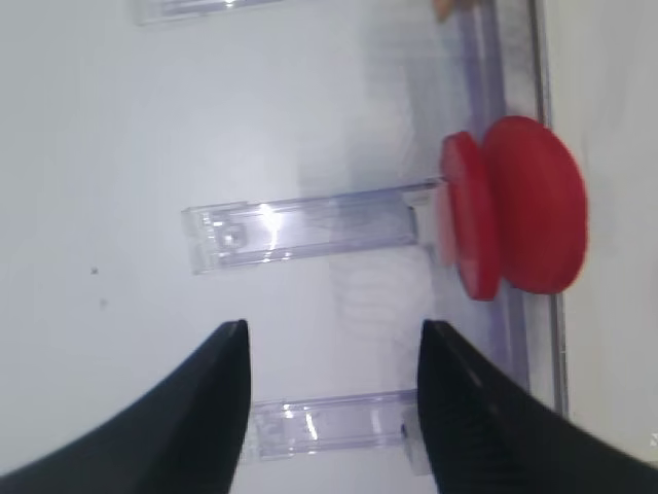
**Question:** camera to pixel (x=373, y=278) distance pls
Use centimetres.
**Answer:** I'd say 30 cm.

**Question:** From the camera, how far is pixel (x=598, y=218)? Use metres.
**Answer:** I'd say 0.28 m.

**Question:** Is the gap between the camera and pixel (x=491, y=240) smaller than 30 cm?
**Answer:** yes

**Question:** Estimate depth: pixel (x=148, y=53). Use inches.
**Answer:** 11 in.

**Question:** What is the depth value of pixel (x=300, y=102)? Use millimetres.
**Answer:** Looks like 277 mm.

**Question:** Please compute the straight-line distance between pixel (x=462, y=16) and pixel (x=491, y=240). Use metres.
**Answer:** About 0.13 m apart.

